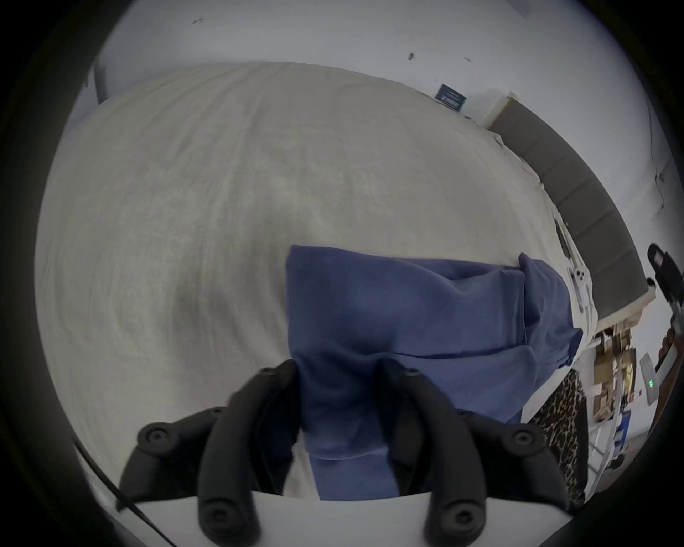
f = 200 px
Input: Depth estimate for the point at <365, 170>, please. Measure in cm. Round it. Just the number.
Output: 20
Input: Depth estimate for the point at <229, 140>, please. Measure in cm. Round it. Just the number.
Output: 17
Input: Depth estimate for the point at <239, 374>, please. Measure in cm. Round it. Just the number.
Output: 10
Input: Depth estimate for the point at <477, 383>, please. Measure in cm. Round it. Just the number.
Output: 14
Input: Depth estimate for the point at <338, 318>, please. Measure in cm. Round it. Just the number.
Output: 13
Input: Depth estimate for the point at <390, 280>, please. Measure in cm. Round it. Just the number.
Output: 14
